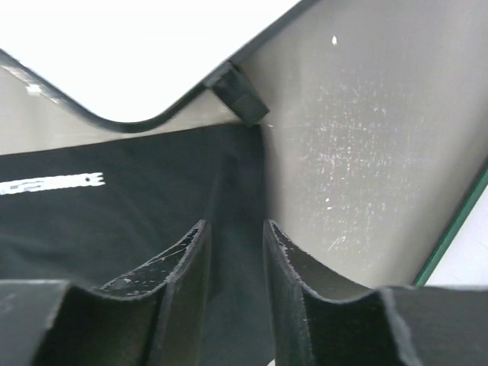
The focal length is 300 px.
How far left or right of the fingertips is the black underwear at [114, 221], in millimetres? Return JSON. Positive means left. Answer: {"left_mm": 79}
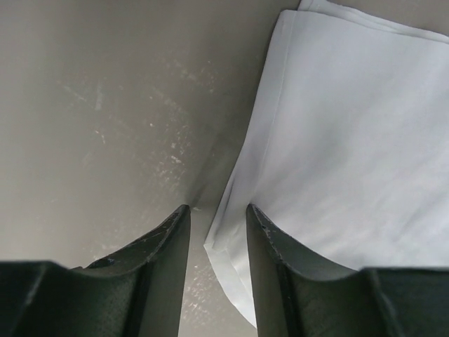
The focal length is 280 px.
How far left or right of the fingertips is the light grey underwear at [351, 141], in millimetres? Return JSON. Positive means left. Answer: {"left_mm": -66}
